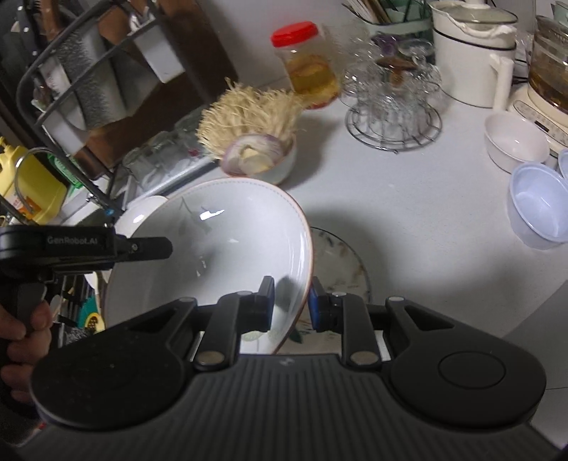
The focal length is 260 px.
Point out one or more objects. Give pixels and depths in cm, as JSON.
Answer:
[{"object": "large white floral plate", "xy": [213, 248], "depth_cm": 21.1}, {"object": "darker patterned plate", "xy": [341, 262], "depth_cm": 28.5}]

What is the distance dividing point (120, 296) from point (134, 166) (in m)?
0.420

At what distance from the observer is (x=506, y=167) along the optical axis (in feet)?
0.920

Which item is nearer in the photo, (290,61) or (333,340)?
(333,340)

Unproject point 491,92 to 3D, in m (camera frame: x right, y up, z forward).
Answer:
(0.376, 0.232, 0.332)

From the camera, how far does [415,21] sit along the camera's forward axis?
1.212ft

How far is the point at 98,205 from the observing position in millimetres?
572

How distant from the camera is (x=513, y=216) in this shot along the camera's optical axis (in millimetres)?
237

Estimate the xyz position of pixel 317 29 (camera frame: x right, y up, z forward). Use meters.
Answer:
(0.058, 0.355, 0.403)

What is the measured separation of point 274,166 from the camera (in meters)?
0.341

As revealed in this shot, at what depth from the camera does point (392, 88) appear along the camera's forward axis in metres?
0.311

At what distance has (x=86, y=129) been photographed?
34.6 cm

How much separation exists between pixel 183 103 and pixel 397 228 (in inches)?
17.20

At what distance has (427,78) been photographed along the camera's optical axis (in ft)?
1.084

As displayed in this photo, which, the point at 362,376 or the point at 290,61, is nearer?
the point at 362,376

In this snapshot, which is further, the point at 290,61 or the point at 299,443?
the point at 290,61

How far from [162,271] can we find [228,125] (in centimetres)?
24.8

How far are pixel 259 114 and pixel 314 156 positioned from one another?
115mm
